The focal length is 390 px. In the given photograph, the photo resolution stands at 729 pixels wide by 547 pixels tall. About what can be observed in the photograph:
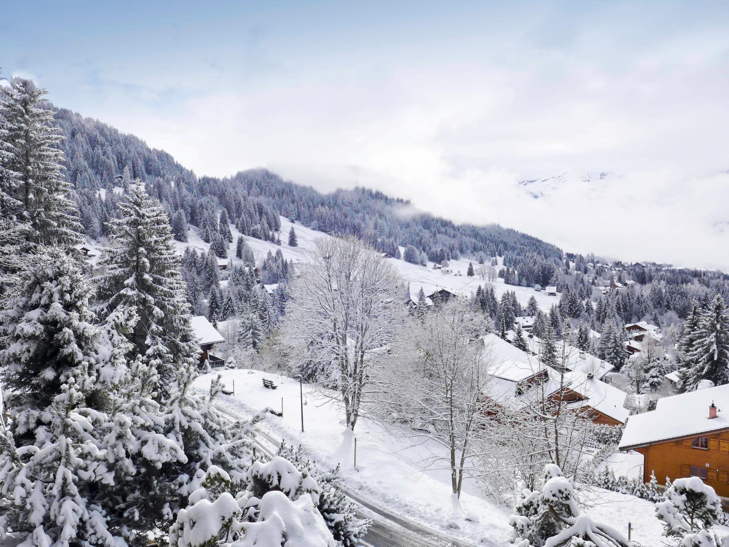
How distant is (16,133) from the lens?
1703cm

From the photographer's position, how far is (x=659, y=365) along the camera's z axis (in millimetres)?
55500

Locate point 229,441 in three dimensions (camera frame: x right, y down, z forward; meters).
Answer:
(-2.41, 2.99, 6.97)

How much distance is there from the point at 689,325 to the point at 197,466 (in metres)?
59.9

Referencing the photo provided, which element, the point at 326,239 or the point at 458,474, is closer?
the point at 458,474

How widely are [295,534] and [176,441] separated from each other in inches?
153

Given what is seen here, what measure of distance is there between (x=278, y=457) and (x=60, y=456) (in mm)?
3708

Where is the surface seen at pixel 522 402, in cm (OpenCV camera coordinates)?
(874, 714, 2172)

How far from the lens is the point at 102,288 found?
17891mm

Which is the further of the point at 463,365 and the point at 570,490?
the point at 463,365

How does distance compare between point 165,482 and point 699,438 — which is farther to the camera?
point 699,438

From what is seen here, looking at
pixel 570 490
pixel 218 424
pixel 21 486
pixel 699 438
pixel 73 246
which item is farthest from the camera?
pixel 699 438

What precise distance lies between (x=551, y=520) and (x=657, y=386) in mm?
64552

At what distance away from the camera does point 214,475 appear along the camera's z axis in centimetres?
423

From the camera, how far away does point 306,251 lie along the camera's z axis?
1094 inches

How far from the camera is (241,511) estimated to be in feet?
10.0

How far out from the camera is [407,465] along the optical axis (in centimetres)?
2083

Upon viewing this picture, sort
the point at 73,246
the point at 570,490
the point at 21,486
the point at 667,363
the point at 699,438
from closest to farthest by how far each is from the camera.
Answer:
the point at 570,490
the point at 21,486
the point at 73,246
the point at 699,438
the point at 667,363

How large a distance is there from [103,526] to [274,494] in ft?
12.7

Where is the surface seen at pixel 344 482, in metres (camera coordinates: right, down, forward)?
(-0.95, 9.86, 18.52)

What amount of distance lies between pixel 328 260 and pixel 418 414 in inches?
423

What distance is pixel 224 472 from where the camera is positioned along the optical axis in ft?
14.8

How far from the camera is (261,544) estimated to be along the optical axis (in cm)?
312
